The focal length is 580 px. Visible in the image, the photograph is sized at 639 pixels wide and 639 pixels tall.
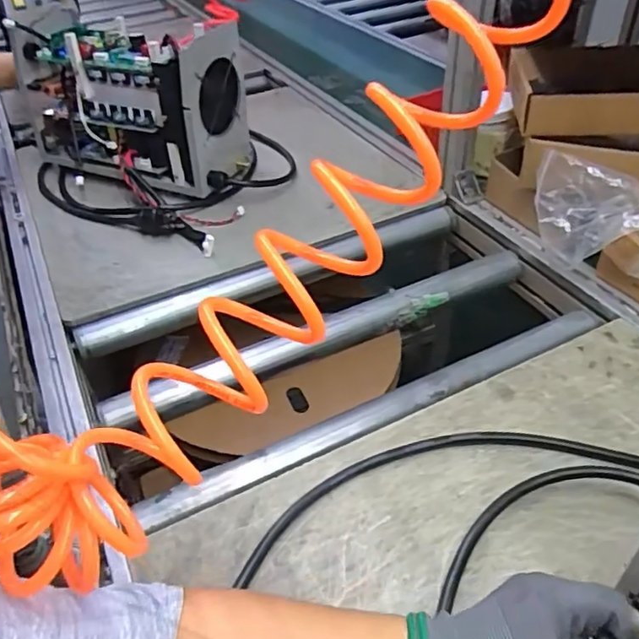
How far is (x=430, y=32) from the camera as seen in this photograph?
1.55 meters

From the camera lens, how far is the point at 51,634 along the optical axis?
29.2cm

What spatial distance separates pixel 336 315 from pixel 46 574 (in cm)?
49.2

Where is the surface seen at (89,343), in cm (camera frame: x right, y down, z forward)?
(-29.5, 3.2, 74.2)

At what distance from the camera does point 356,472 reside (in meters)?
0.55

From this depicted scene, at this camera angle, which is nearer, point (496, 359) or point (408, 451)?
point (408, 451)

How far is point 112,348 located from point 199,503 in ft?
0.91

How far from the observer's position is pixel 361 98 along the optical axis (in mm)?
1234

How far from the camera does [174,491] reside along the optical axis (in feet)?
1.84

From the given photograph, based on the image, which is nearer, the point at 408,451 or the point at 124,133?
the point at 408,451

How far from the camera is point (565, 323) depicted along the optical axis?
71.8 cm

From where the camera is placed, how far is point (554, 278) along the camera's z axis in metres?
0.79

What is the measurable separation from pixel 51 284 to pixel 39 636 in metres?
0.59

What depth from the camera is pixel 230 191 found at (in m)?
0.93

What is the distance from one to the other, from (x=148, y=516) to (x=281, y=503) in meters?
0.13

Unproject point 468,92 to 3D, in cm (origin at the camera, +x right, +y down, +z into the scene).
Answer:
(22.3, -33.9, 87.3)

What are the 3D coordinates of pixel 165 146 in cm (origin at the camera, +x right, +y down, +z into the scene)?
(-24.3, -27.2, 90.9)

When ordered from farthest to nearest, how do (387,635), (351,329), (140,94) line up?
(140,94) > (351,329) > (387,635)

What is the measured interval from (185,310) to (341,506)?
0.37 m

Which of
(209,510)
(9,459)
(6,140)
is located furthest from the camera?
(6,140)

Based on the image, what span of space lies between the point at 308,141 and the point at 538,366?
0.62 meters

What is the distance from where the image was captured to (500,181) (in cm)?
86.1
